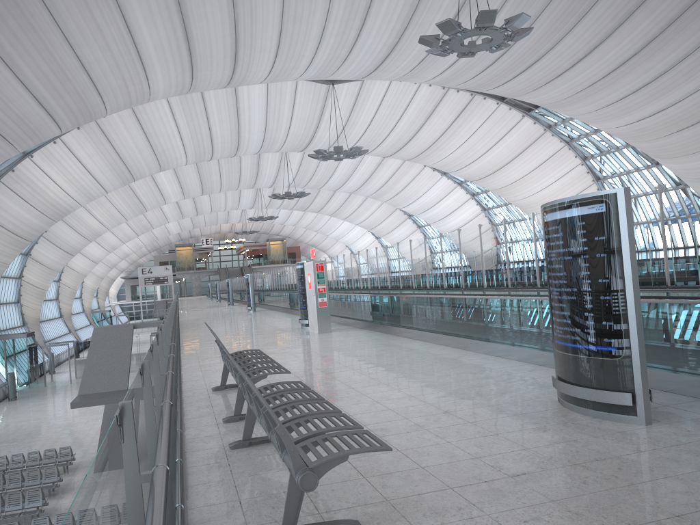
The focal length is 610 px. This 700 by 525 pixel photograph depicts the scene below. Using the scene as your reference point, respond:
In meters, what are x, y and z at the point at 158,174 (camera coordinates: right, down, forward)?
(-17.91, -8.24, 56.83)

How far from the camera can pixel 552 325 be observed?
5.69m

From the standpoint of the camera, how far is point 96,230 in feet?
194

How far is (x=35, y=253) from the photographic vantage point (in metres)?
55.6

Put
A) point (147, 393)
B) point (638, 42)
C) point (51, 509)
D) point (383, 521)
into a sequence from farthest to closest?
point (638, 42) > point (51, 509) > point (383, 521) > point (147, 393)

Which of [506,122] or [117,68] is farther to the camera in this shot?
[506,122]

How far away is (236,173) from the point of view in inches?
2393

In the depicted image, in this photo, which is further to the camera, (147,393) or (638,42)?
(638,42)

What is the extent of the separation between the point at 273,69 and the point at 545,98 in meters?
16.2

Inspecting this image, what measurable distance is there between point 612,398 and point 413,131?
42936mm

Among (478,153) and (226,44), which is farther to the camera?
(478,153)

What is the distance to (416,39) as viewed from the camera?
92.9ft

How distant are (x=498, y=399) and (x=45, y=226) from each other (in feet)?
142

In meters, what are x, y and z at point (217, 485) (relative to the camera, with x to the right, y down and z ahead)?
(-0.91, 1.53, 4.15)

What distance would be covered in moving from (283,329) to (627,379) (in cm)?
1309

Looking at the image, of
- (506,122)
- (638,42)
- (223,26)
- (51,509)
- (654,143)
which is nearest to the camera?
(51,509)

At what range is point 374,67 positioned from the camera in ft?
102

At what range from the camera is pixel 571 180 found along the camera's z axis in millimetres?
49321

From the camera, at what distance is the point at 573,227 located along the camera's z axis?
16.9 feet

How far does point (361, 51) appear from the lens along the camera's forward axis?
28890mm

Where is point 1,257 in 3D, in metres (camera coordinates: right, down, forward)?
(-23.40, -0.34, 40.65)

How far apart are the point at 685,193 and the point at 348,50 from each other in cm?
2345

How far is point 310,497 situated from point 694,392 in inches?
150
